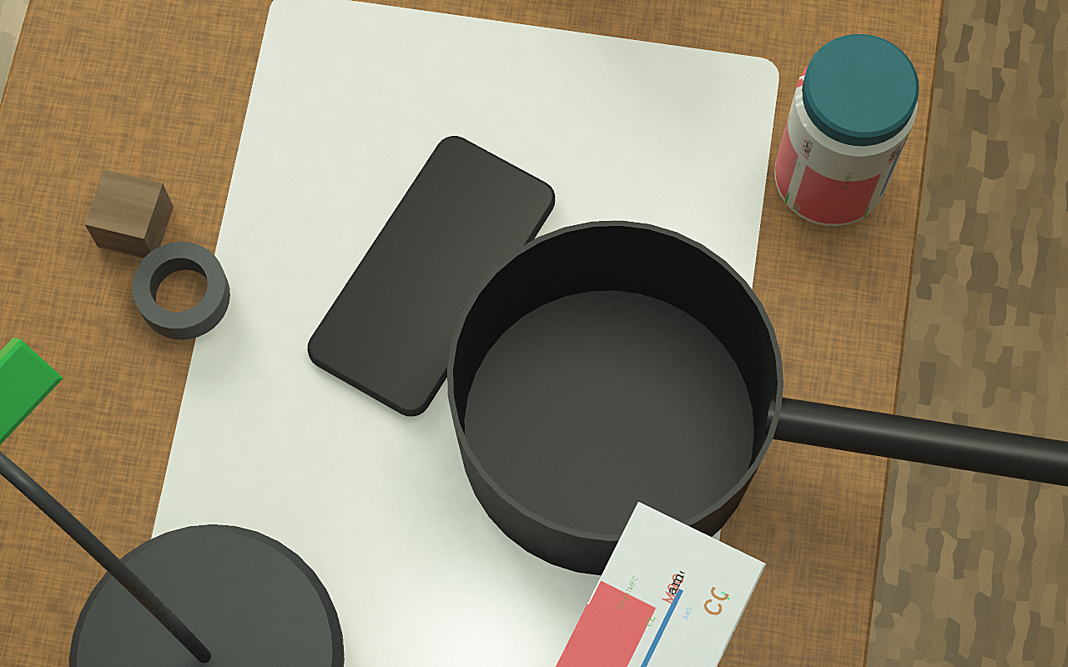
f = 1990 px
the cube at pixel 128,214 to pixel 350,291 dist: 0.129m
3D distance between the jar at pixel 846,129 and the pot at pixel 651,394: 0.185m
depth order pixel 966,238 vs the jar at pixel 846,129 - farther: pixel 966,238
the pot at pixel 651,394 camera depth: 1.096m
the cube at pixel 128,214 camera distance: 1.100m
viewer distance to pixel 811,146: 1.047m
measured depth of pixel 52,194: 1.141m
